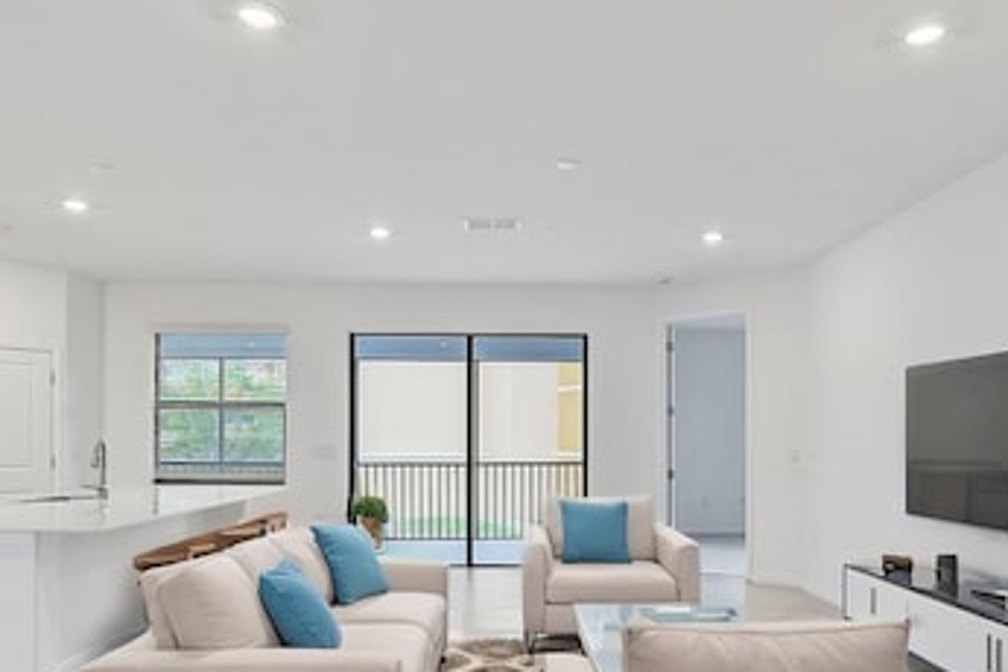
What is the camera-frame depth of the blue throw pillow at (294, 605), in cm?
274.8
